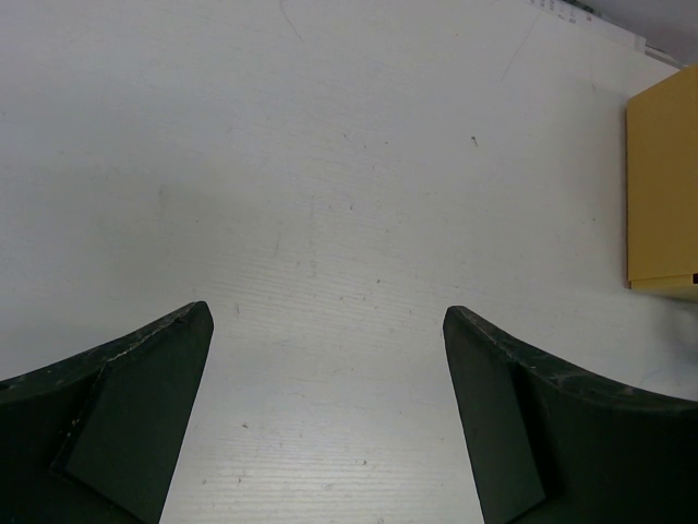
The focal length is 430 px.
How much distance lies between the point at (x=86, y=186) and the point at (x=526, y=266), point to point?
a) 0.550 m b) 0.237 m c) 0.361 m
c) 0.361 m

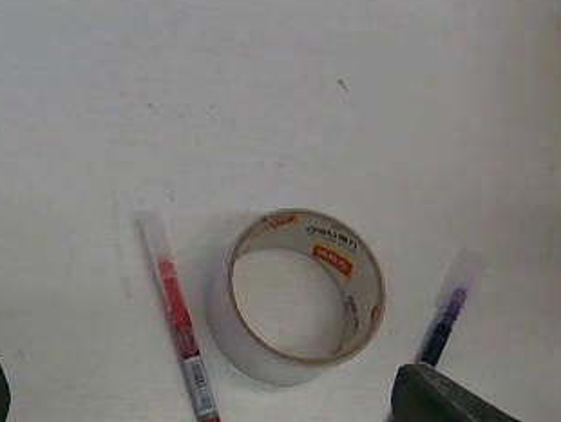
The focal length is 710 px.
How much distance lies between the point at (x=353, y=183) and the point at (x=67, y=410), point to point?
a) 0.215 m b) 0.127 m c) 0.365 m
a) 0.215 m

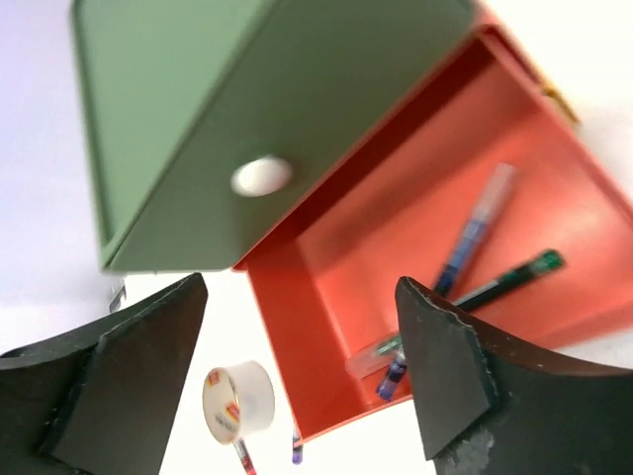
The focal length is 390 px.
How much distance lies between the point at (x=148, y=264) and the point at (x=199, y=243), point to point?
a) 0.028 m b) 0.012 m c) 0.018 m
a) 0.028 m

